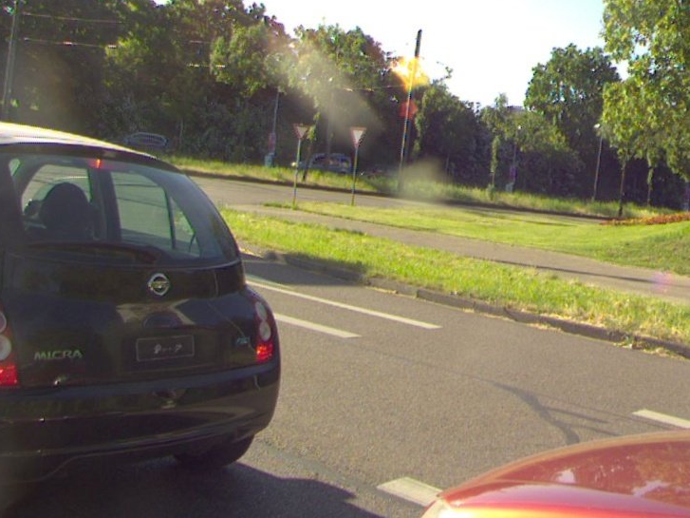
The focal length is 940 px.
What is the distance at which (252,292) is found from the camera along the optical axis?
15.4ft

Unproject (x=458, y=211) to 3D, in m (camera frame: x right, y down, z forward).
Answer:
(5.12, -2.01, 41.50)

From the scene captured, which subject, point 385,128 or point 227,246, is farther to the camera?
point 385,128

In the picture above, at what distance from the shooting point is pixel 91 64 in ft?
234

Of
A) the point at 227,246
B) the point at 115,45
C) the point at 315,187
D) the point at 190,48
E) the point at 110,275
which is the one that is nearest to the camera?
the point at 110,275

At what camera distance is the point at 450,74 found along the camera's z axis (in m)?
62.0

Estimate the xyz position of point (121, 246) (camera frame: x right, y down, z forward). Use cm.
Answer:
(-88, -6, 408)

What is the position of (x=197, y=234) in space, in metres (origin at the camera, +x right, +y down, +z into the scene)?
(-0.66, -0.12, 4.56)

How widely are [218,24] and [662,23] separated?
58.4m

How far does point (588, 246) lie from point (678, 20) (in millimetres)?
7309

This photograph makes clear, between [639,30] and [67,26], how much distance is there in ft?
175

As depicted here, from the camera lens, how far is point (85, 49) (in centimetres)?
6820

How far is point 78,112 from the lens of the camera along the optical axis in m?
73.6

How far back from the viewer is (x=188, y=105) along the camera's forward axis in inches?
2883

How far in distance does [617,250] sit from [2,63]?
54.9 metres

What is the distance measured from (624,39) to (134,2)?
207 ft

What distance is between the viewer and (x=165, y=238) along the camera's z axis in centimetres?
423

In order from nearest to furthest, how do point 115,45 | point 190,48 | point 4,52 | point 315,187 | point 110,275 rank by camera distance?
point 110,275, point 315,187, point 4,52, point 115,45, point 190,48

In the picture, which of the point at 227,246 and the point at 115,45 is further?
the point at 115,45

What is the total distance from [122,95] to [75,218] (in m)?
73.7

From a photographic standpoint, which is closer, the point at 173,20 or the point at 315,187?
the point at 315,187

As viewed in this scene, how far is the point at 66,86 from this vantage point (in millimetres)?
73811

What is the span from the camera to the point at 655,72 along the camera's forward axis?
1962cm
